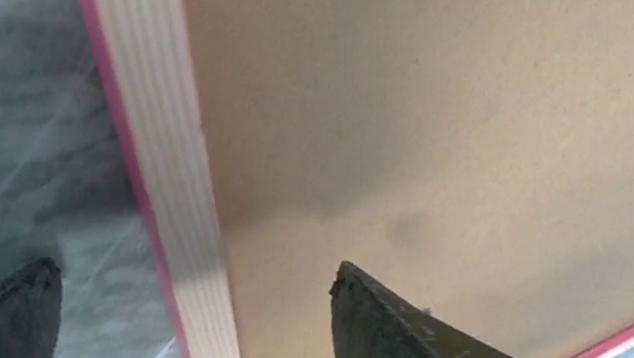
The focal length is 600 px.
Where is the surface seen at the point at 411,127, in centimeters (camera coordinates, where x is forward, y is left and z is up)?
(17.2, -2.5, 1.4)

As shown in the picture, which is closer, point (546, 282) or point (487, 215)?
point (487, 215)

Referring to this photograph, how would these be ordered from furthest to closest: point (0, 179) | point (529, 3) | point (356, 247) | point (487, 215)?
point (487, 215) → point (356, 247) → point (529, 3) → point (0, 179)

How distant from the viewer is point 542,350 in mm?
351

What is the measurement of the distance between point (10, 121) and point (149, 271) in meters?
0.06

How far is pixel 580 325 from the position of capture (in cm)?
35.6

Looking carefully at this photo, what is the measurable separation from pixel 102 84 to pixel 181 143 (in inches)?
0.84

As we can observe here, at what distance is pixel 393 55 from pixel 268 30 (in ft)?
0.12

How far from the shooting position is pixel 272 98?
0.14m

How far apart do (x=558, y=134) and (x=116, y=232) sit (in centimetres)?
14.9

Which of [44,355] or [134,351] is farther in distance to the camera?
[134,351]

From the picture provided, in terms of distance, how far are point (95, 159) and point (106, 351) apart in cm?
7.2

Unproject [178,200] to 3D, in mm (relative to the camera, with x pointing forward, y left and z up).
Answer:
(139, 33, -5)

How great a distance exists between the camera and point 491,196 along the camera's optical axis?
216 mm

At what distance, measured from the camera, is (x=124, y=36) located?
0.11 meters

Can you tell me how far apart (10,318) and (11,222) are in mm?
30

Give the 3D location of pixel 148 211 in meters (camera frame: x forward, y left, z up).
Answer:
(0.141, 0.041, -0.008)

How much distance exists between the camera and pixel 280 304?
19.2 centimetres

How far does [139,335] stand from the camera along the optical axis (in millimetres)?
174

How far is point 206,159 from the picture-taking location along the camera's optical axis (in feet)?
0.45

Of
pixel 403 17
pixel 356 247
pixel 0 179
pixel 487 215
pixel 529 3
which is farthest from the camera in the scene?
pixel 487 215

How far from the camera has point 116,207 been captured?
0.14 metres

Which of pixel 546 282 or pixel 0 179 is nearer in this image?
pixel 0 179
